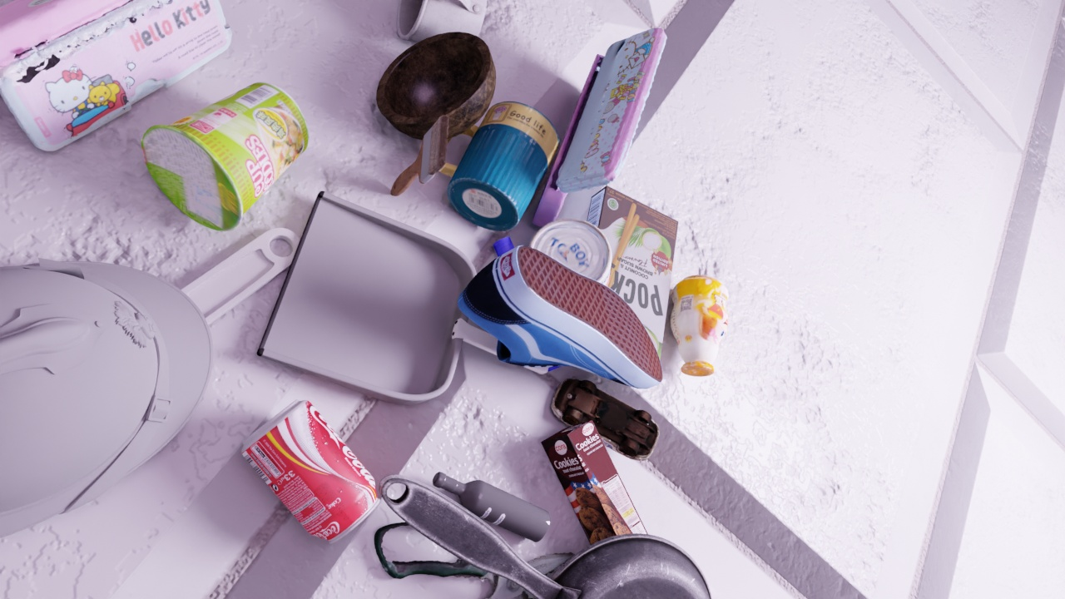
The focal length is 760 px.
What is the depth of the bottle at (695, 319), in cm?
84.6
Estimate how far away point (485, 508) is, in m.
0.670
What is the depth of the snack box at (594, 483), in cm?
72.8
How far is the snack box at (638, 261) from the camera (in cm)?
83.4
